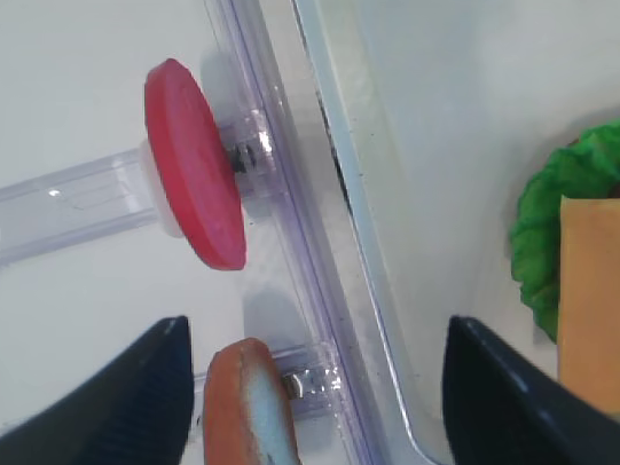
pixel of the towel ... Not in this picture
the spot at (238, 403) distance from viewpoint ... 20.3 cm
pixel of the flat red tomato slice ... (193, 166)
